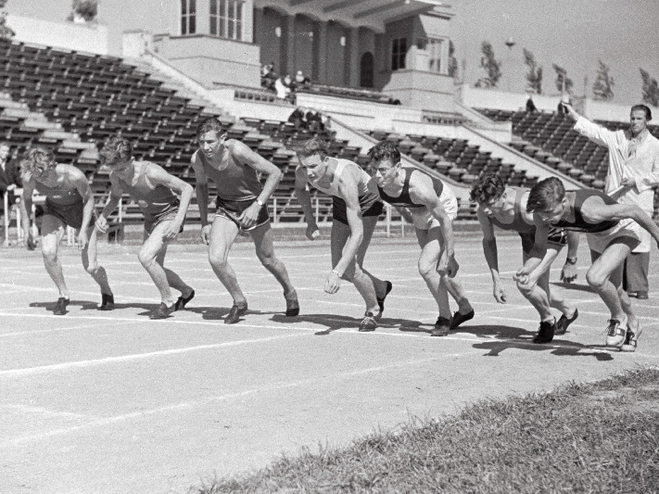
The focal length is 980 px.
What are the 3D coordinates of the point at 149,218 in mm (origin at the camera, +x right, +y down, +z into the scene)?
(-2032, -325, 11078)

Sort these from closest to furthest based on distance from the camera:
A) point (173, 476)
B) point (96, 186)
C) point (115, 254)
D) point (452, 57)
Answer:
point (173, 476) → point (115, 254) → point (96, 186) → point (452, 57)

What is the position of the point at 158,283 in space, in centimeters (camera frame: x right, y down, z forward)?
(-187, 40, 1074)

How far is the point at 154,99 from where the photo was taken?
3573 cm

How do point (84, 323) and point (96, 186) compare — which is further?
point (96, 186)

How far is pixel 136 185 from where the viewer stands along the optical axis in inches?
423

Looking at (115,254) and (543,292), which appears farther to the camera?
(115,254)

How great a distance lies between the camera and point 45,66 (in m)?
34.9

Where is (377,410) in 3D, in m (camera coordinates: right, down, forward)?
(0.30, 1.01, 6.08)

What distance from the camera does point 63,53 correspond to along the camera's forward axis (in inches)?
1483

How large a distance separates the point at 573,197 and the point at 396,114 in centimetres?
4004

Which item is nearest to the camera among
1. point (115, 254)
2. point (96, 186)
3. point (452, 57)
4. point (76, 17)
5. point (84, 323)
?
point (84, 323)

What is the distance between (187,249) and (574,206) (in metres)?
16.3

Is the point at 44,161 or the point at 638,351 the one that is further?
the point at 44,161

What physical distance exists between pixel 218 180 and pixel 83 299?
328cm

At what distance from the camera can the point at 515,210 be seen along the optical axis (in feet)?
28.8

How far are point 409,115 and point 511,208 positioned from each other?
4045 centimetres

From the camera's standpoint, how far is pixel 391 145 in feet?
29.2

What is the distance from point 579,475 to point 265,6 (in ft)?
156

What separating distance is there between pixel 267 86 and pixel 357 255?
35.4 metres

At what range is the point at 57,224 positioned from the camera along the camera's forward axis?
11.3 m

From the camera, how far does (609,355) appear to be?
8.14 m

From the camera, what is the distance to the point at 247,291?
1398 cm
